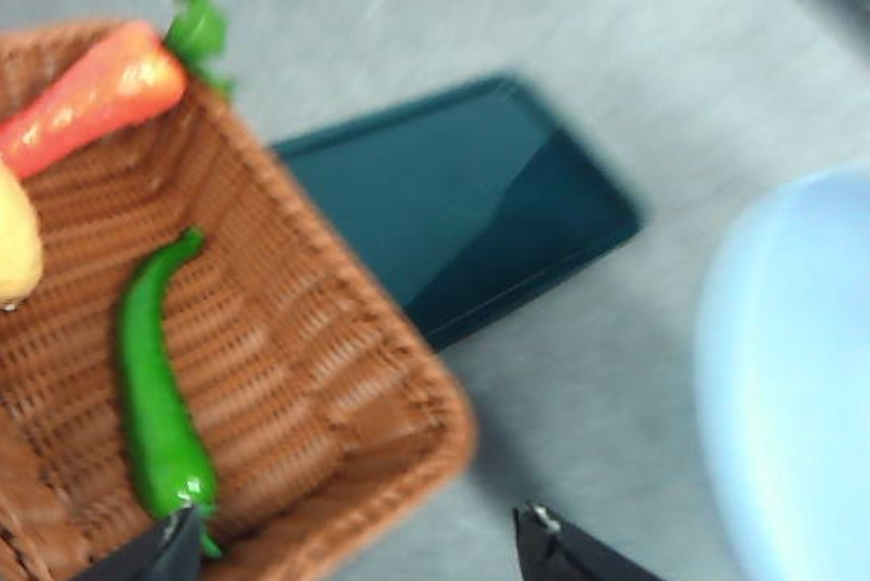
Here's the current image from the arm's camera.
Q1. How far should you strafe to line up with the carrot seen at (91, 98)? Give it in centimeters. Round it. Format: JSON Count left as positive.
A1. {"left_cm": 13}

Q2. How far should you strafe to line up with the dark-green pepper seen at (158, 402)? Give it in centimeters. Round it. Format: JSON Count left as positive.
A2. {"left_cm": 9}

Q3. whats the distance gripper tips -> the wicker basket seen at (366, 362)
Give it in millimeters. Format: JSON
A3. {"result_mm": 219}

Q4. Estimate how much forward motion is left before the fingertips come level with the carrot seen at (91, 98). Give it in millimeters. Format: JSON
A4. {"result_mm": 260}

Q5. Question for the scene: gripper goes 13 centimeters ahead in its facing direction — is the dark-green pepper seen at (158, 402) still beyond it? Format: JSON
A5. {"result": true}

